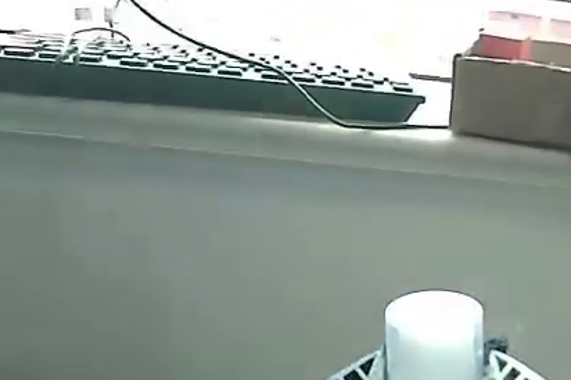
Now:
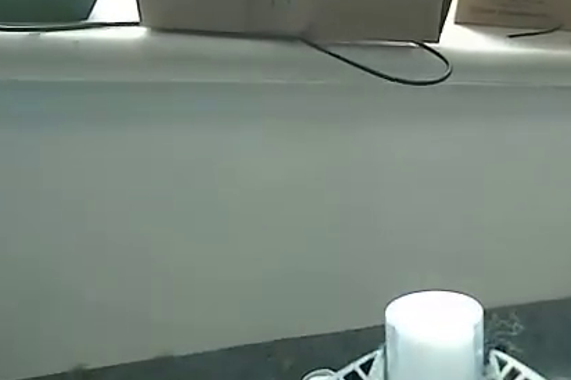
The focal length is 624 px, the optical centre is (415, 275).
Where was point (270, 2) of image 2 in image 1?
[564, 118]
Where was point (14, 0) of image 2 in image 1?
[358, 103]
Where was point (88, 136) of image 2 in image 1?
[384, 213]
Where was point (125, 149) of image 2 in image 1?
[410, 227]
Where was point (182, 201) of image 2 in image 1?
[443, 278]
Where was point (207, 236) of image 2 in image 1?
hidden
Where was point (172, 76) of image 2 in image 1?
[465, 173]
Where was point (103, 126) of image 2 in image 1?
[397, 207]
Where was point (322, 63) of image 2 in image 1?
out of view
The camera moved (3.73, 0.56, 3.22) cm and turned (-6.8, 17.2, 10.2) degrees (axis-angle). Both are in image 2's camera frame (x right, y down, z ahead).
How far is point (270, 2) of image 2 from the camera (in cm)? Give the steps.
Same point in image 1: (564, 118)
Lens distortion: small
With the camera's turn undone = (564, 118) rotated by (6.8, -17.2, -10.2) degrees = (339, 32)
Shift in x = 339 - 270 = 69 px
Pixels from centre = 339 - 415 = -76 px
Depth = (focal length * move right - pixels from centre * move ahead) / shift = (624 * 3.73 - (-76) * 3.22) / 69 = (2327.52 - (-244.72)) / 69 = 2572.24 / 69 = 37.3 cm
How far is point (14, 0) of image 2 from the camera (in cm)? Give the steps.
Same point in image 1: (358, 103)
Lens distortion: small
With the camera's turn undone = (358, 103) rotated by (6.8, -17.2, -10.2) degrees = (109, 34)
Shift in x = 109 - 14 = 95 px
Pixels from centre = 109 - 415 = -306 px
Depth = (focal length * move right - pixels from centre * move ahead) / shift = (624 * 3.73 - (-306) * 3.22) / 95 = (2327.52 - (-985.32)) / 95 = 3312.84 / 95 = 34.9 cm
